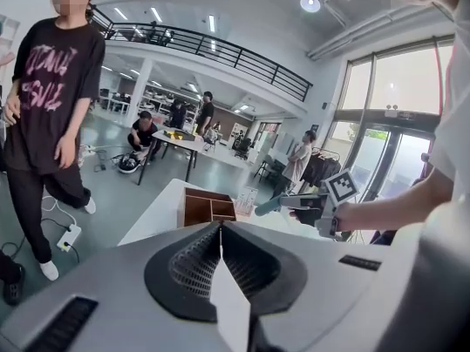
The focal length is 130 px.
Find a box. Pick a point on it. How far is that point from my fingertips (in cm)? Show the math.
Where the fingertips would meet: at (226, 218), depth ~ 11.0 cm
Box: at (201, 206), depth ~ 46.5 cm
Forward = object depth - fingertip depth = 46.5 - 11.0 = 35.5 cm
Right of the fingertips ~ -6.6 cm
Down from the fingertips ~ 12.4 cm
Straight-line distance = sqrt(forward**2 + right**2 + down**2) = sqrt(35.5**2 + (-6.6)**2 + 12.4**2) = 38.2 cm
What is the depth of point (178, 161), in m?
2.93
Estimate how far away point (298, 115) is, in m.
3.69
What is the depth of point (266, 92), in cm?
355.5
